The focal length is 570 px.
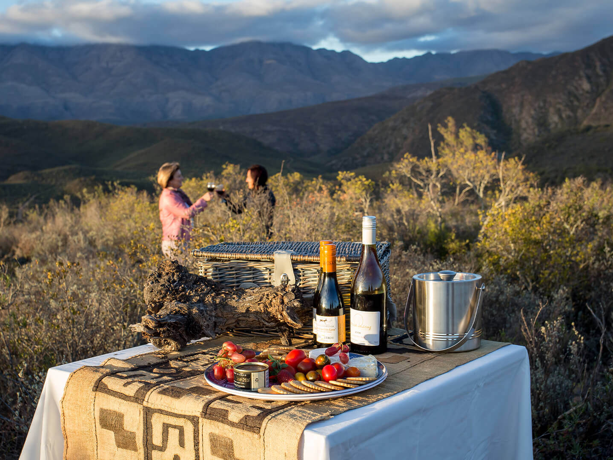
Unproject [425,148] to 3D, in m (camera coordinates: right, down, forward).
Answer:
(9.83, -6.74, 47.77)

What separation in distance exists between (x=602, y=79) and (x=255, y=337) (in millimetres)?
49941

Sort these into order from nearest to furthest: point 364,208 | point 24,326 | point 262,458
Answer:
point 262,458
point 24,326
point 364,208

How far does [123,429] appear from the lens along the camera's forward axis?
1528mm

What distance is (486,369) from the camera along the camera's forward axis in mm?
1732

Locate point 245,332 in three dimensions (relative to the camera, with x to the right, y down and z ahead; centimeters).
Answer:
(-22, 37, 205)

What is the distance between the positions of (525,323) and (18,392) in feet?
9.09

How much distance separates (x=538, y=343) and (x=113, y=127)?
58.0 metres

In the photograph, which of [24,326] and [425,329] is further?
[24,326]

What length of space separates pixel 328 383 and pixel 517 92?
52875 millimetres

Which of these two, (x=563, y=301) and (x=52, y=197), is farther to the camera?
(x=52, y=197)

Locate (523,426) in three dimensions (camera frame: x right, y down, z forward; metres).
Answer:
(0.72, 0.66, 1.94)

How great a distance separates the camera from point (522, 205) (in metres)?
6.10

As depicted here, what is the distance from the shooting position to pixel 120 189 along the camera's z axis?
17.6 m

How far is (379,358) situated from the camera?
1.76 meters

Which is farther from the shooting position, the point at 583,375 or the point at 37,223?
the point at 37,223

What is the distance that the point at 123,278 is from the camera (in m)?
4.27

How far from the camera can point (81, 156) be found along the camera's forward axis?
164ft

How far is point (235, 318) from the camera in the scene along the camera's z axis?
6.42 feet

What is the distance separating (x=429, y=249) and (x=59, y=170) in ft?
106

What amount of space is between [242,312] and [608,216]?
17.4ft

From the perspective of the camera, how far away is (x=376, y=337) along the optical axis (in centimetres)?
177

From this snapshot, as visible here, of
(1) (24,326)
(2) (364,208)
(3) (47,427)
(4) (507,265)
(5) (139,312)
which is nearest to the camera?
(3) (47,427)
